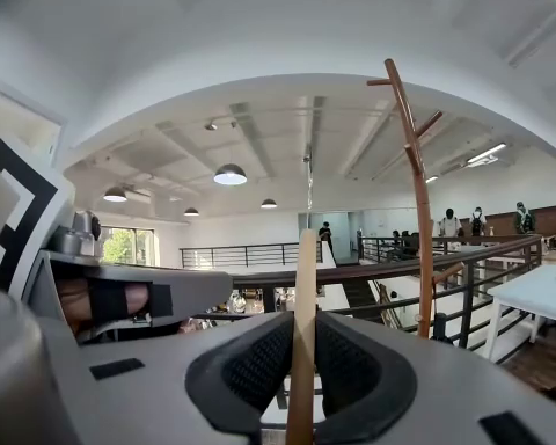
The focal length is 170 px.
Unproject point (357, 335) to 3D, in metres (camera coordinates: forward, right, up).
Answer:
(0.068, 0.036, -0.054)

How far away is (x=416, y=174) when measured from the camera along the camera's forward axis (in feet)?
1.18

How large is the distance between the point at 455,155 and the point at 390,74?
5.65m

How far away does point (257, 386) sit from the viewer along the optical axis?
0.07 metres

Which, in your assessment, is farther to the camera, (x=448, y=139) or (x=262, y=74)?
(x=448, y=139)

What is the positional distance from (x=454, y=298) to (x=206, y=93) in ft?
12.36

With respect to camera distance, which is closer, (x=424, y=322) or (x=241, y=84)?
(x=424, y=322)

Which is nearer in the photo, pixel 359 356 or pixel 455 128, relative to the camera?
pixel 359 356

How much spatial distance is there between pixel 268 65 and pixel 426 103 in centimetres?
123.4

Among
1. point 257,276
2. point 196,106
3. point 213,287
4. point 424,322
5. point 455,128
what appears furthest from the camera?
point 455,128

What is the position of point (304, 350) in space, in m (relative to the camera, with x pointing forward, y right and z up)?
(0.092, 0.014, -0.078)

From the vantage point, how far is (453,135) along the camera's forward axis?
2631 mm

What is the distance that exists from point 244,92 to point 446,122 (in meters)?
4.12

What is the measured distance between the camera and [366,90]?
0.97m

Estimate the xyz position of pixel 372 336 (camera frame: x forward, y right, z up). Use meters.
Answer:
(0.064, 0.042, -0.053)

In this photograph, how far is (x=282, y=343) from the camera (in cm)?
8.9

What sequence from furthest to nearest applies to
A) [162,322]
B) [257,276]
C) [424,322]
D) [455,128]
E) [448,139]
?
1. [448,139]
2. [455,128]
3. [257,276]
4. [424,322]
5. [162,322]

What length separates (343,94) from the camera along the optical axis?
3.392 feet

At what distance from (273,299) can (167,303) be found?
856 millimetres

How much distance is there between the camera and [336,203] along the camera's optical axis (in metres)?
6.00

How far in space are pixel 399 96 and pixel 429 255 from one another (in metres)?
0.47

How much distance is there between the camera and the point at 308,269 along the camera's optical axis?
0.380ft

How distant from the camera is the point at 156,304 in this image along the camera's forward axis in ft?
0.30
